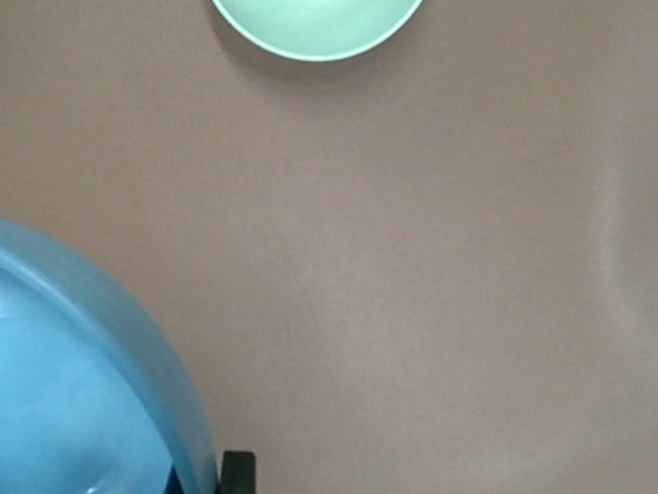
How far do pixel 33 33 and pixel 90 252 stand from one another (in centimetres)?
13.9

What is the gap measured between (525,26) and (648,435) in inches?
13.55

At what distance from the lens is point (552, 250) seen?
51.5 centimetres

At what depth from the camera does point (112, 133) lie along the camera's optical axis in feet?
1.391

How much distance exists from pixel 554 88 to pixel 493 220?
0.312ft

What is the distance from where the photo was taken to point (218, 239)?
18.07 inches

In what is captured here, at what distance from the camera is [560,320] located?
534 millimetres

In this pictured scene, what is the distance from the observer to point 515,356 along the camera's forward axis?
53.5 centimetres

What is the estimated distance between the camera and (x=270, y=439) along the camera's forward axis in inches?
20.16

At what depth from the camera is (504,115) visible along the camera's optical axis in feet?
1.563

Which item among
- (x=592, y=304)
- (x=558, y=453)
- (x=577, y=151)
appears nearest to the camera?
(x=577, y=151)

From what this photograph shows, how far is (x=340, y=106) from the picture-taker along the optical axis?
45.1 cm

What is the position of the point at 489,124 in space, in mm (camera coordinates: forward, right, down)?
(476, 106, -81)

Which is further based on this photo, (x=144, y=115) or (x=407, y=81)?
(x=407, y=81)

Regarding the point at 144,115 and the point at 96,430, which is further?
the point at 144,115

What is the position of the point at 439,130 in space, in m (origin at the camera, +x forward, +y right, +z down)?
(0.470, 0.072, -0.077)

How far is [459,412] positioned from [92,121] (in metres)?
0.340

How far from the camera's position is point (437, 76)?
1.505ft

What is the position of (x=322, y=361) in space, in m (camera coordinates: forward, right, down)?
(0.502, -0.005, 0.083)

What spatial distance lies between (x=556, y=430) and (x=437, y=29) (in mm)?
323

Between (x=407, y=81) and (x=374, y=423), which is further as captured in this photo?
(x=374, y=423)

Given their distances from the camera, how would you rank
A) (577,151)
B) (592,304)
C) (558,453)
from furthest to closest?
1. (558,453)
2. (592,304)
3. (577,151)

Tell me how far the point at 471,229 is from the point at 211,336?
19.6 cm
